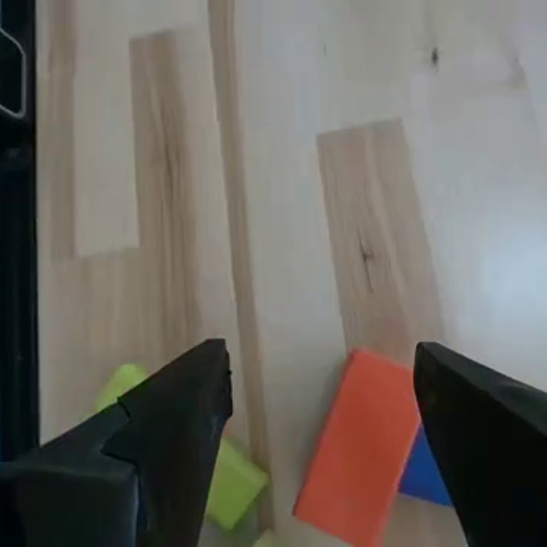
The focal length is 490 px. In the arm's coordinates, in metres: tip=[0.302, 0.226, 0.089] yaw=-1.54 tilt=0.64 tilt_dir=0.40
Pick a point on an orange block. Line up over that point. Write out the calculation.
Orange block: at (359, 450)
Going straight down, the gripper lands at: (355, 370)
Gap right in the image ≈ 0.001 m
Gap up in the image ≈ -0.026 m
Image right, in the arm's axes = (cos(yaw), sin(yaw)) = (cos(-1.54), sin(-1.54)) = (0.031, -1.000)
Image up, in the arm's axes = (-sin(yaw), cos(yaw)) = (1.000, 0.031)
Move = gap right × image right + gap up × image up = 0.001 × (0.031, -1.000) + (-0.026) × (1.000, 0.031) = (-0.026, -0.002) m
New position = tip + move = (0.302, 0.226) + (-0.026, -0.002) = (0.276, 0.224) m
Length of the move = √((-0.026)² + (-0.002)²) = 0.026 m
Lined up already (within 0.02 m)? 0.026 ≥ 0.02, so no
